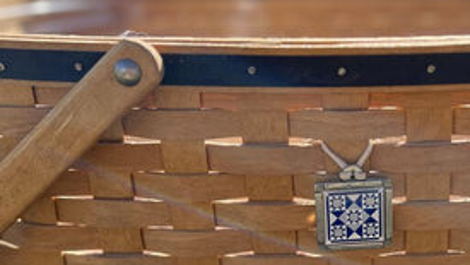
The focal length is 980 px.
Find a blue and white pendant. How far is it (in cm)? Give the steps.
Location: (354, 207)
Opposite edges: (356, 247), (368, 146)
Size in the image = √((368 − 356)² + (247 − 146)²) = 102 px
True size ≈ 3.8 cm
Depth = focal length × true size / size in the image = 980 × 3.8 / 102 = 36.5 cm
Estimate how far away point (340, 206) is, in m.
0.36
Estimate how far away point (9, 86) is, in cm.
35.7
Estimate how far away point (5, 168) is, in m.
0.36
